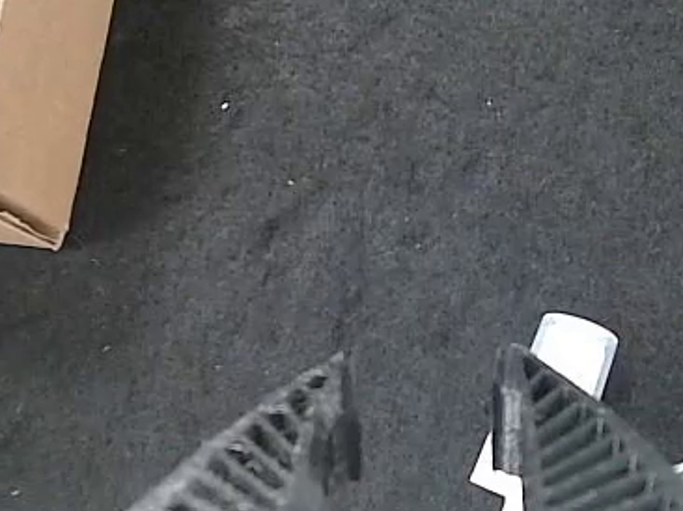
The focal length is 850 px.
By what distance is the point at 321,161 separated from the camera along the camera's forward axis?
8.69 inches

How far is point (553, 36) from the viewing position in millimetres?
221

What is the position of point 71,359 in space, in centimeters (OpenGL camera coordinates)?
(-6.6, -2.6, -21.6)

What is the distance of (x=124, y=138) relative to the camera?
0.230 metres

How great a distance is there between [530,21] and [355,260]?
80 millimetres

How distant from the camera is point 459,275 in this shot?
0.679 ft

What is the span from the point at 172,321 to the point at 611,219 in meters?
0.112

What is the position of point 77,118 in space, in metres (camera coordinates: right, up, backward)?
(-0.065, 0.034, -0.219)

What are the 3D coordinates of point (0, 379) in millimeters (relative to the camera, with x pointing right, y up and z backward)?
(-83, -31, -217)

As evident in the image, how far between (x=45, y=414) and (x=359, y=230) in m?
0.088

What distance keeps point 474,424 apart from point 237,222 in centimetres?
7.8

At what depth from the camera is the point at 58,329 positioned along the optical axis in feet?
0.717

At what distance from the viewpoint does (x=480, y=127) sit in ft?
0.711

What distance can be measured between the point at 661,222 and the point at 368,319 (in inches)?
3.00

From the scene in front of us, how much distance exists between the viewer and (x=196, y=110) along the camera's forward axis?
229mm

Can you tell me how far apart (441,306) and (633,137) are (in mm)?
66

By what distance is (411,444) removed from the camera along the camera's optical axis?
198 mm

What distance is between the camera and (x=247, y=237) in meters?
0.218
